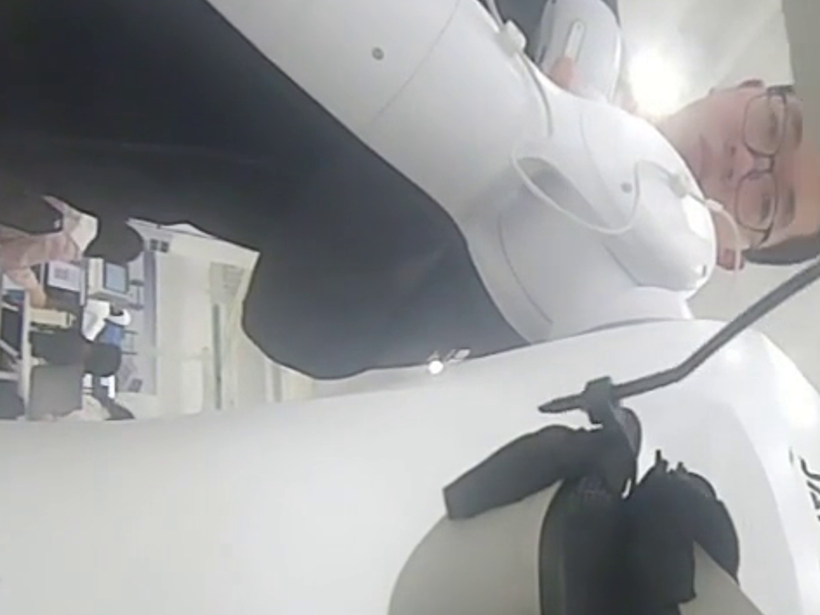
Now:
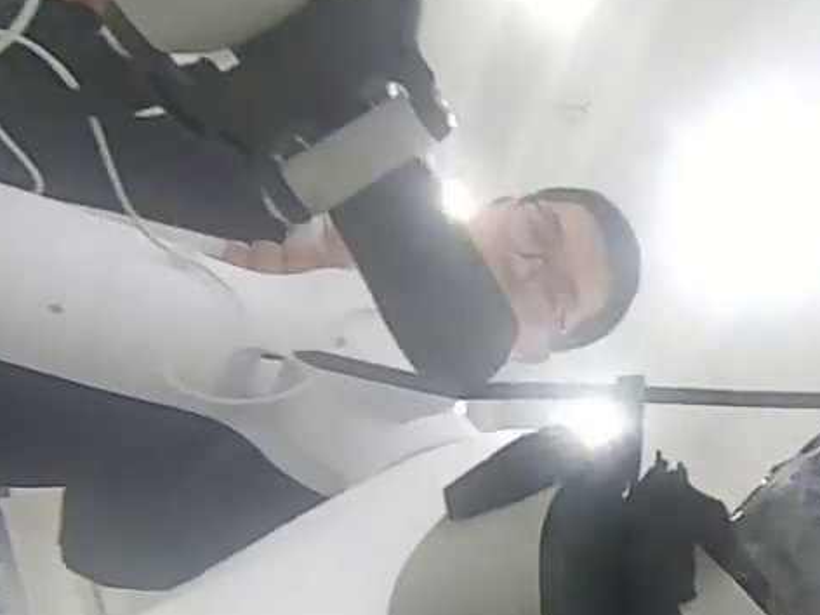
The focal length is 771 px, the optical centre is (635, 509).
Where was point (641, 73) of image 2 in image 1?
out of view
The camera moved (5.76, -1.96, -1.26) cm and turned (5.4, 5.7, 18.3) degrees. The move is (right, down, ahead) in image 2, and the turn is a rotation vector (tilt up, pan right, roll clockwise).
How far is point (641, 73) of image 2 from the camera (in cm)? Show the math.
Same point in image 1: out of view, so can't triangulate
Depth by eye ~ 445.0 cm
